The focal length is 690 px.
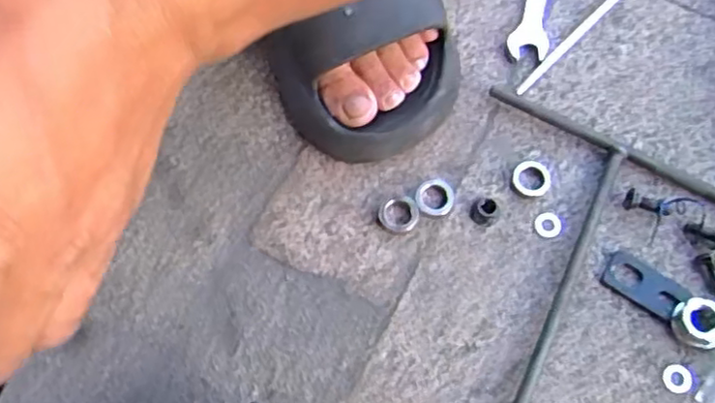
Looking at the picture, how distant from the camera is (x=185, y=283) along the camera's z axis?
16.21 inches

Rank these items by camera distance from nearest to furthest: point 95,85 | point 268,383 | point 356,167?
point 95,85, point 268,383, point 356,167

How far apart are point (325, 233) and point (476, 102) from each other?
132mm

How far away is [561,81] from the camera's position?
1.483 feet

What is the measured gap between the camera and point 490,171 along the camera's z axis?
432mm

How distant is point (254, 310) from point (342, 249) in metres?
0.062

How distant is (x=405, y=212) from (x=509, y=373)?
0.368 ft

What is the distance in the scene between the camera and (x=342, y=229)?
0.421m

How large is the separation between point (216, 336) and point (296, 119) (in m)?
0.140

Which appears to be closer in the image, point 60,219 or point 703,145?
point 60,219

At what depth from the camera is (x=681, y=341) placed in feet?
1.277

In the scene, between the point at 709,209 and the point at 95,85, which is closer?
the point at 95,85

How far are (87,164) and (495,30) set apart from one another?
1.160ft

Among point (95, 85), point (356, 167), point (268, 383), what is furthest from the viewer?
point (356, 167)

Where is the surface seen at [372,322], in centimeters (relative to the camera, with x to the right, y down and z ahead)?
(0.9, 7.0, 40.0)

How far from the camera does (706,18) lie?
469 millimetres

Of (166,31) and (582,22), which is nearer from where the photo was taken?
(166,31)

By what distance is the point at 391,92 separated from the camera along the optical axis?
42.6cm

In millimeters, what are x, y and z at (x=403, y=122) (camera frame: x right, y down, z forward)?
(28, -48, 418)

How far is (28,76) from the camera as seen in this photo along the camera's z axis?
15.4cm

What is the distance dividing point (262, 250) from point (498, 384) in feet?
0.519

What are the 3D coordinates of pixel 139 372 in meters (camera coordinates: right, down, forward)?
(-0.122, 0.096, 0.394)

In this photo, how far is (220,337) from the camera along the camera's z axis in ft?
1.314
